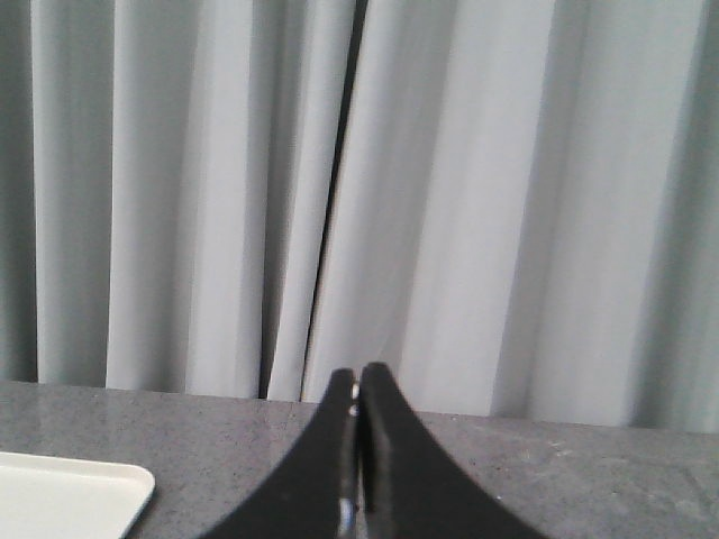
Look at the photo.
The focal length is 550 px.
does the point at (157, 45) sit further than 94 centimetres away from the lens
Answer yes or no. No
please estimate depth for the point at (41, 30)
Answer in centimeters. Just the number. 61.4
What's the z-distance of the point at (364, 43) from the camera? Answer in centimeters. Just the number. 61.1
Find the depth of the point at (694, 113). Answer in centimeters. Just the number. 63.6
How much distance separates the camera from the point at (41, 344)? Answer in centimeters. Just the number. 69.2
Estimate depth: the point at (527, 267). Answer in centimeters. Just the number. 66.9
Find the distance between the point at (498, 217) and the camera. Answer in centimeters. Just the number. 64.4
